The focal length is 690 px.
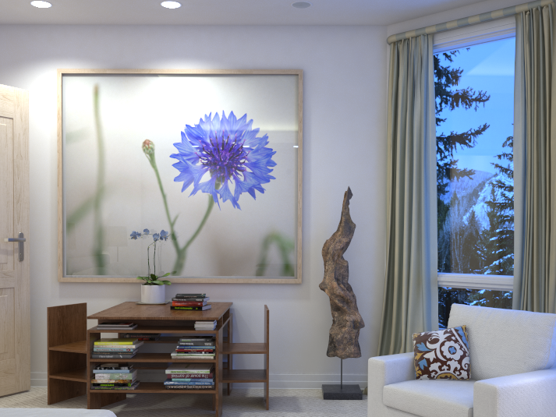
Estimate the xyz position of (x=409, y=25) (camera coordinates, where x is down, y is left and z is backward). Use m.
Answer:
(-1.21, -0.88, -4.68)

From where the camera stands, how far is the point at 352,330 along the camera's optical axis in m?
4.42

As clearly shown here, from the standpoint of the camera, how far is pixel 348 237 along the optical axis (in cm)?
453

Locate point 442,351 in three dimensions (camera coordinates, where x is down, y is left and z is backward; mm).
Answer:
(705, -809, -3344)

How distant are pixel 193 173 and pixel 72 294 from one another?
3.90ft

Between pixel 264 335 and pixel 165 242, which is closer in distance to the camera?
pixel 264 335

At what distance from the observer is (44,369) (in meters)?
4.77

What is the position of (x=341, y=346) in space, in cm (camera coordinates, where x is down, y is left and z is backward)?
(89, -41, -442)

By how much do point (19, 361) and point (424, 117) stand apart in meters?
3.10

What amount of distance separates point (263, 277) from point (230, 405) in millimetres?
932

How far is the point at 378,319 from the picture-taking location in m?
4.73

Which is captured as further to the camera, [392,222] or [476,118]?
[392,222]

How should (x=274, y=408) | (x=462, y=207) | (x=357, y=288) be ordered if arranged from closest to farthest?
1. (x=274, y=408)
2. (x=462, y=207)
3. (x=357, y=288)

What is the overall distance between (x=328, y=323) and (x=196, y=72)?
6.38 feet

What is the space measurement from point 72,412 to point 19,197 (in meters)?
2.81

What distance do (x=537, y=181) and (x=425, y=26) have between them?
1317mm

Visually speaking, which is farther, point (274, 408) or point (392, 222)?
point (392, 222)

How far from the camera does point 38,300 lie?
4.79m

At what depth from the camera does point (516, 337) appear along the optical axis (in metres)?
3.19

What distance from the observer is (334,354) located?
446cm

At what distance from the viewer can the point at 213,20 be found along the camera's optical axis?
4.74 m

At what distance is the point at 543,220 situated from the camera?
3.92 meters

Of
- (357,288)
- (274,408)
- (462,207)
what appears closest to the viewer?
(274,408)
